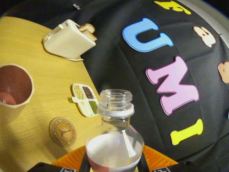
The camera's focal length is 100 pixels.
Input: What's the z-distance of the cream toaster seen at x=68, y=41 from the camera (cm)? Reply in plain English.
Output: In camera coordinates, the cream toaster seen at x=68, y=41 has a depth of 34.6 cm.
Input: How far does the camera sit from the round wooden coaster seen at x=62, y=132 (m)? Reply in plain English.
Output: The z-distance from the camera to the round wooden coaster seen at x=62, y=132 is 0.218 m.
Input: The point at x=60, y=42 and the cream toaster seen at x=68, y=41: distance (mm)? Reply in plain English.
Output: The cream toaster seen at x=68, y=41 lies at a distance from the point at x=60, y=42 of about 30 mm.
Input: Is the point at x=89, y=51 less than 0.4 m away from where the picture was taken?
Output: No
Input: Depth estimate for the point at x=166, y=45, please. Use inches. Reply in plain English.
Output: Relative to the camera, the point at x=166, y=45 sits at a depth of 23.4 in.
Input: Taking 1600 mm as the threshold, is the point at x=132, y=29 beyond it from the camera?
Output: No
